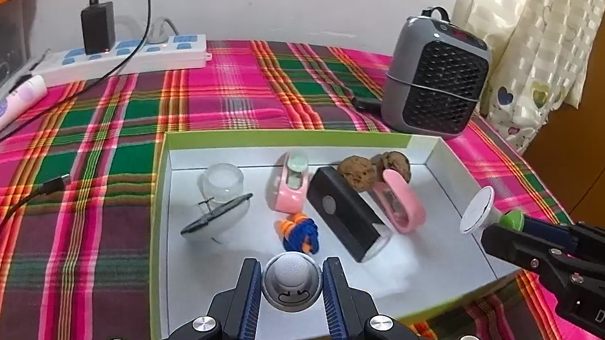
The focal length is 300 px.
Question: Listing them right to left as the camera sees them, which should I name first, the pink clip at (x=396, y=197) or the orange-and-blue toy?
Answer: The pink clip

Question: Would a robot that believes the orange-and-blue toy is further left than the pink clip in this view be mistaken?
Answer: No

